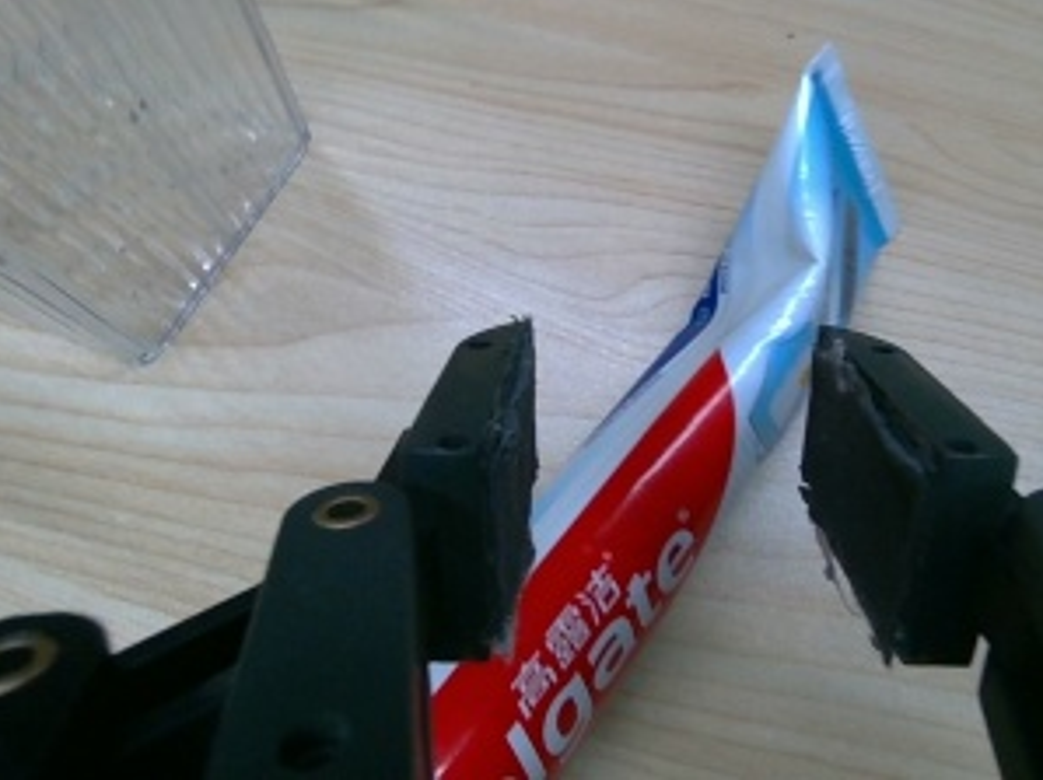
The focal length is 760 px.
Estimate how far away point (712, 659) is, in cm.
15.8
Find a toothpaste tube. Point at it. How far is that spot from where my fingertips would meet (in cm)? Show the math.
Where the fingertips would meet: pixel (671, 404), depth ≈ 11.2 cm
Toothpaste tube: pixel (666, 459), depth ≈ 13.4 cm
Forward = object depth - fingertip depth = 13.4 - 11.2 = 2.2 cm
Right of the fingertips ≈ 0.1 cm
Down from the fingertips ≈ 1.1 cm
Distance = √(forward² + right² + down²) = √(2.2² + 0.1² + 1.1²) = 2.5 cm
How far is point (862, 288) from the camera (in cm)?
19.3
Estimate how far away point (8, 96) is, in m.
0.127
